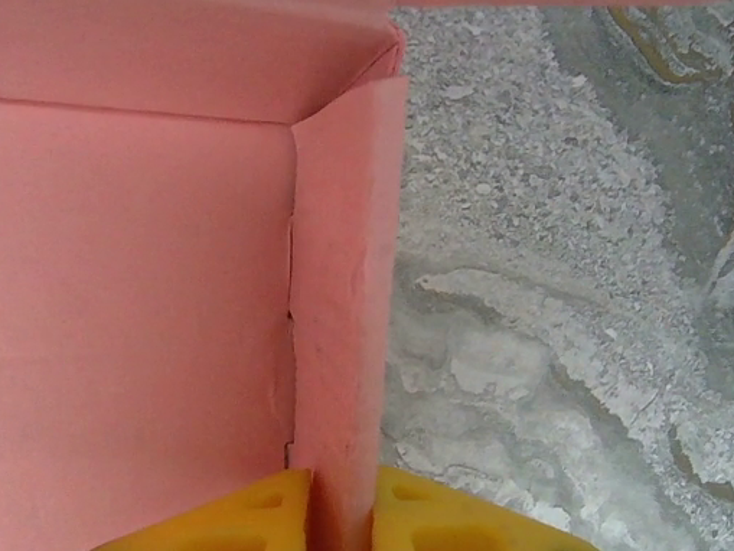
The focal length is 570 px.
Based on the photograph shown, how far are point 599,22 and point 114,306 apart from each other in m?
0.118

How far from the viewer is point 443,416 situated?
12.3cm

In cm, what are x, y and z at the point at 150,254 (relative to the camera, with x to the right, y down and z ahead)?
(-3.9, -0.4, 9.9)

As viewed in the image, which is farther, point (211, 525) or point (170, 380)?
point (170, 380)

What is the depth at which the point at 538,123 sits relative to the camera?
12.4cm

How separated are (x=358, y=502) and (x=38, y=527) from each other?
0.220 feet

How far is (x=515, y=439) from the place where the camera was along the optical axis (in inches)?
5.14

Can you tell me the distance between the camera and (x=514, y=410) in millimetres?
130

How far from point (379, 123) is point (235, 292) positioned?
0.167 feet

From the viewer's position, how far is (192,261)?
0.102m

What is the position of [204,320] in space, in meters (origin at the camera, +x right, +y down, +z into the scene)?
(-0.031, 0.009, 0.104)

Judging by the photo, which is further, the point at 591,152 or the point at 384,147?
the point at 591,152

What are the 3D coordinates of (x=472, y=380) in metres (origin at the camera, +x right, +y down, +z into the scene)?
(0.023, 0.023, 0.125)

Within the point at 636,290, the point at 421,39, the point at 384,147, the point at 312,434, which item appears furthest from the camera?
the point at 636,290

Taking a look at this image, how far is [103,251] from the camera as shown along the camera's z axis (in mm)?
97

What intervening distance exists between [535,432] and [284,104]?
0.301 feet

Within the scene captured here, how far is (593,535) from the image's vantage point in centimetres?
14.1

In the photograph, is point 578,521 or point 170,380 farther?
point 578,521

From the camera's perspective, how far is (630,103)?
0.132m

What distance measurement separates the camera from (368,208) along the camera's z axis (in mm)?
69

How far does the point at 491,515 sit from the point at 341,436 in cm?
2.2

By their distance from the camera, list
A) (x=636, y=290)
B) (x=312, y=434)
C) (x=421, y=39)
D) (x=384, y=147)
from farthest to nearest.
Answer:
(x=636, y=290), (x=421, y=39), (x=312, y=434), (x=384, y=147)

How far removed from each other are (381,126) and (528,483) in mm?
100
